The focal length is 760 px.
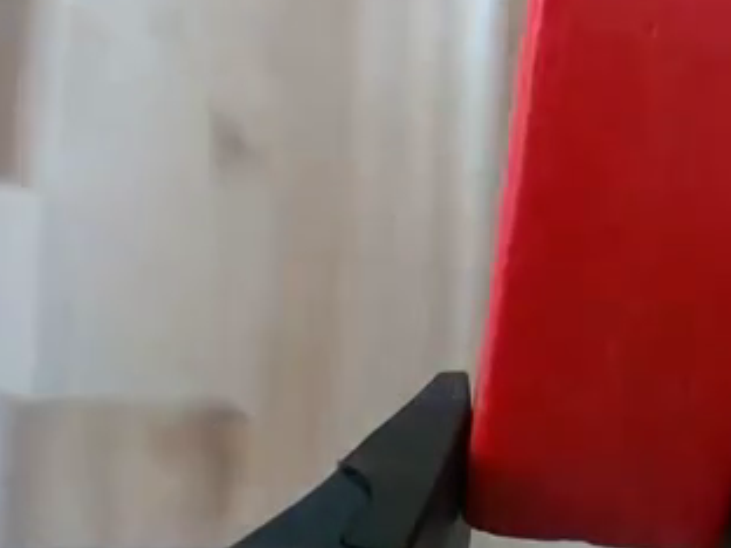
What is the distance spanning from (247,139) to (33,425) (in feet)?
0.220

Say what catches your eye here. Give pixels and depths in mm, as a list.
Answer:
- red block [661, 251]: 67 mm

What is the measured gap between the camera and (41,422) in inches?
6.15

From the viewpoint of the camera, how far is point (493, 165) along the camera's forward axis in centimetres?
15.1

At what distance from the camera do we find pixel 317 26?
0.156m

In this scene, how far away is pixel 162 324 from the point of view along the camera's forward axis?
0.155 m

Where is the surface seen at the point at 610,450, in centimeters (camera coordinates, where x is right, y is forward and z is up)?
(2.5, 7.3, -1.8)

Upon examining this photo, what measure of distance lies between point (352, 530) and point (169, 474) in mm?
98

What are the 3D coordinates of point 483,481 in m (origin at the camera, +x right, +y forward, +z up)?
(0.012, 0.077, -0.021)

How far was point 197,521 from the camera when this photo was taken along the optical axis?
6.00 inches

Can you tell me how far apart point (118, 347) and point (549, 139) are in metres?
0.112

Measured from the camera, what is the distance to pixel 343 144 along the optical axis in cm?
15.4

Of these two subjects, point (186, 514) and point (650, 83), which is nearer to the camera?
point (650, 83)

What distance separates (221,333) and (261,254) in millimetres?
17

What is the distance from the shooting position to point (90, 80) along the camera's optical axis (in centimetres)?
15.9

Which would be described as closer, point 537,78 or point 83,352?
point 537,78

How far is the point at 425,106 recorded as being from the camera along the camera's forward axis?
153 millimetres
